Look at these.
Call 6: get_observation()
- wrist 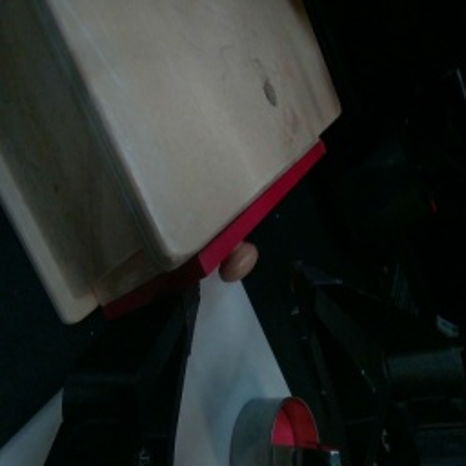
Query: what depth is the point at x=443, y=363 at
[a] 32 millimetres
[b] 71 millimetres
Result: b
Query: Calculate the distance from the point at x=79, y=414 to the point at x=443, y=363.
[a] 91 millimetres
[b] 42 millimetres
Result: a
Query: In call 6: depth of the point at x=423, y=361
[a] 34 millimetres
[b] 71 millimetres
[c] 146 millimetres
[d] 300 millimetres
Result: b
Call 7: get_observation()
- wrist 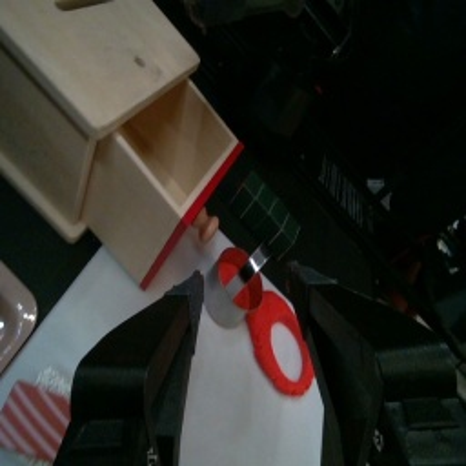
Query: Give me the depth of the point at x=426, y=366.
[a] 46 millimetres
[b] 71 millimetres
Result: b
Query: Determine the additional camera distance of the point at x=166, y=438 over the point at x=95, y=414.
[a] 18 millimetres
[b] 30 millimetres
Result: b
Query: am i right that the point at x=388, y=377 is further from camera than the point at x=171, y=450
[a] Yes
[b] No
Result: b
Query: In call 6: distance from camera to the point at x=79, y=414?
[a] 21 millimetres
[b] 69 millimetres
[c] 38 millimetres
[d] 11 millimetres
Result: b
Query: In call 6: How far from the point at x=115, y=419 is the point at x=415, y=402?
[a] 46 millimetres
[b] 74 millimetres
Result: b
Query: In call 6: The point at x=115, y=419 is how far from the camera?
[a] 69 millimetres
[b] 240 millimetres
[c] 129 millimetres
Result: a
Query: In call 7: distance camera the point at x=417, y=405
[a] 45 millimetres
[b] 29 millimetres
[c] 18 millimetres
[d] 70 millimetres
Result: d
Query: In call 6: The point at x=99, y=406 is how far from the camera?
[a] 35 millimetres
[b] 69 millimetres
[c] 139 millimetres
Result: b
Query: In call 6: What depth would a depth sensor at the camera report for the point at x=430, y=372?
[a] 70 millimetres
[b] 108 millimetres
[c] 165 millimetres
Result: a
